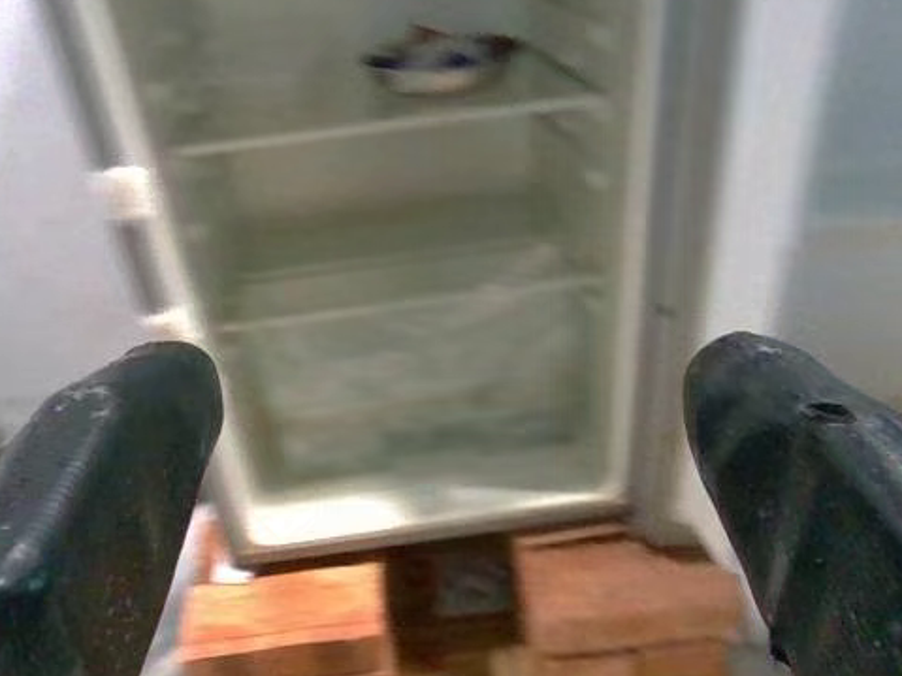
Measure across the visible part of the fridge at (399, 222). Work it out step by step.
Real size ≈ 47.4 cm
Edge pixels: (112, 222), (797, 222)
Apparent size = 797 − 112 = 685 px
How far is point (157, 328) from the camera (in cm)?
62.3
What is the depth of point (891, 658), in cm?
6.3
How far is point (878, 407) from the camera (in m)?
0.074
